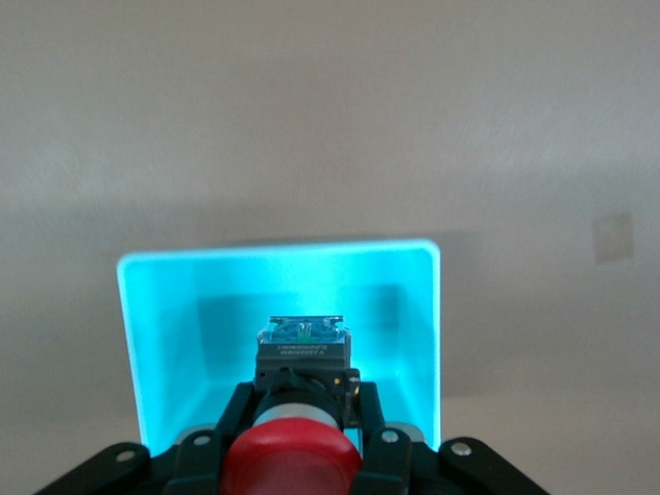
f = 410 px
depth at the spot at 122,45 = 9.1 inches
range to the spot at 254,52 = 9.1 inches
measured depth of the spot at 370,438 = 4.6 inches
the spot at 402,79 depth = 9.2 inches
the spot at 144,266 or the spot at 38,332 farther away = The spot at 38,332
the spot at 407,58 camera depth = 9.1 inches
